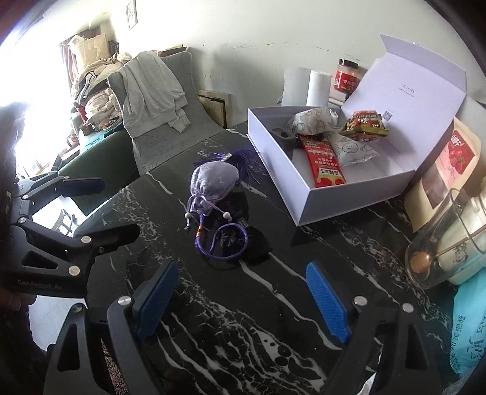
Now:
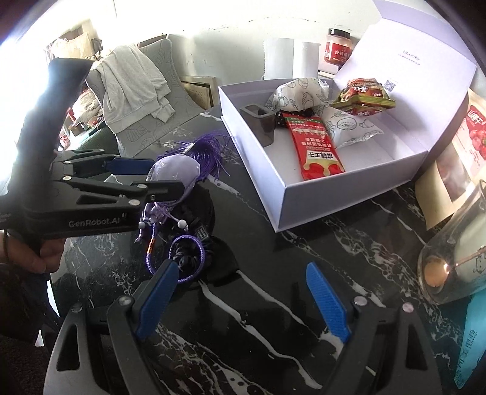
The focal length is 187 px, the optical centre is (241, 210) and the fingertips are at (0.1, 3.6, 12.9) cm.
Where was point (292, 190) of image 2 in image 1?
[314, 192]
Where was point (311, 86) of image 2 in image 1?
[324, 115]
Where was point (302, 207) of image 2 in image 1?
[318, 207]
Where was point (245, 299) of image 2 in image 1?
[276, 274]
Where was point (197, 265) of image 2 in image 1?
[242, 245]
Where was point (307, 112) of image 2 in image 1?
[318, 136]
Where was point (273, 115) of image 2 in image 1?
[294, 138]
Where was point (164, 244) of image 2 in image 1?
[207, 232]
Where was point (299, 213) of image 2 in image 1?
[315, 212]
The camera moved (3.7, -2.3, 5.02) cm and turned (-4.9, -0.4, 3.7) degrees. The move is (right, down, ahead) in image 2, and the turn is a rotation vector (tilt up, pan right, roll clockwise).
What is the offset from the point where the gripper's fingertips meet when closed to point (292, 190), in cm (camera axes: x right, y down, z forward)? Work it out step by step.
Match in image 1: (314, 192)
Lens distortion: too large to triangulate
Estimated depth ~ 12.0 cm
Right of the camera = (x - centre x) * depth / focal length = (292 - 241) * 12.0 / 187 = 3.3 cm
Down from the camera = (y - centre y) * depth / focal length = (190 - 210) * 12.0 / 187 = -1.3 cm
Offset = (right, down, depth) - fingertips = (3.3, -1.3, 12.0) - (0.1, 3.6, 12.9) = (3.2, -4.9, -0.9) cm
Would the fingertips close on that exact spot? no
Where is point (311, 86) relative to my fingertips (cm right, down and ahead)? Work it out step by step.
Match in image 1: (324, 115)
Lens distortion: too large to triangulate
Estimated depth ~ 21.5 cm
Right of the camera ~ 10.2 cm
Down from the camera ~ -18.0 cm
Offset = (right, down, depth) - fingertips = (10.2, -18.0, 21.5) - (0.1, 3.6, 12.9) = (10.1, -21.6, 8.6) cm
Would the fingertips close on that exact spot? no
